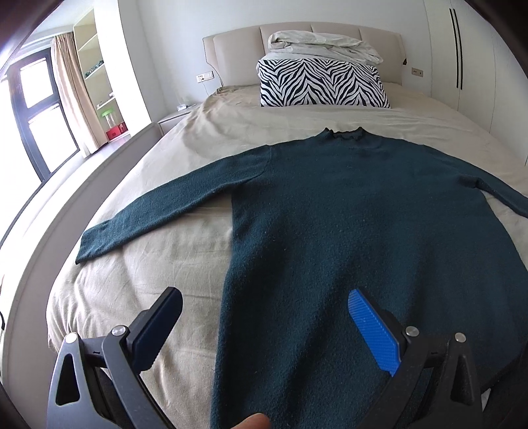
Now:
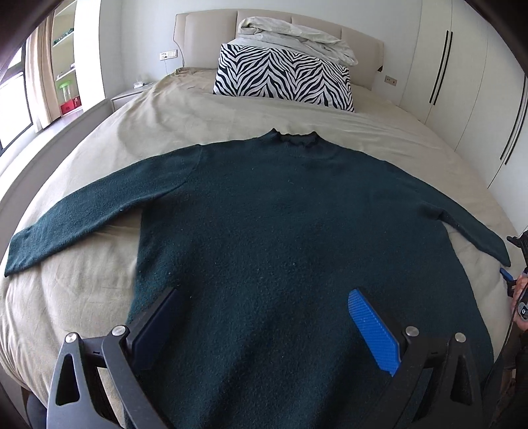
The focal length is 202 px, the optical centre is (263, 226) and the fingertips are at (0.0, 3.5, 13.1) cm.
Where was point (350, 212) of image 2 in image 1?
[400, 184]
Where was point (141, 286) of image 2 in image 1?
[240, 245]
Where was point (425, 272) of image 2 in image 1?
[469, 227]
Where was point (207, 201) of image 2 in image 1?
[286, 183]
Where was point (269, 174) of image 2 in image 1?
[331, 161]
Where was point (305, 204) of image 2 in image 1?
[364, 180]
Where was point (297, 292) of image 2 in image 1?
[370, 239]
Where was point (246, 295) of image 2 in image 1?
[330, 244]
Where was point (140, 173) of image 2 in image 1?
[220, 168]
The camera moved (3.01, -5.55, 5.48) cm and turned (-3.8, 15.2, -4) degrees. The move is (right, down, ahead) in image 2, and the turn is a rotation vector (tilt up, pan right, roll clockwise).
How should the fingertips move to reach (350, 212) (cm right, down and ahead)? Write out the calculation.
Same point in image 1: (400, 184)
Lens distortion: too large to triangulate
Depth ≈ 26.3 cm
Right of the camera ≈ 12.1 cm
Down from the camera ≈ -1.8 cm
From the fingertips = (right, down, depth) - fingertips = (12.1, -1.8, 26.3) - (0.0, 3.5, 13.1) = (12.1, -5.3, 13.2) cm
Is that point where the fingertips would close? no
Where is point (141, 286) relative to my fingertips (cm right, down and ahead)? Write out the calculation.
Same point in image 1: (240, 245)
Lens distortion: too large to triangulate
Depth ≈ 16.9 cm
Right of the camera ≈ -12.1 cm
Down from the camera ≈ 6.0 cm
From the fingertips = (right, down, depth) - fingertips = (-12.1, 6.0, 16.9) - (0.0, 3.5, 13.1) = (-12.1, 2.5, 3.8) cm
Is that point where the fingertips would close? no
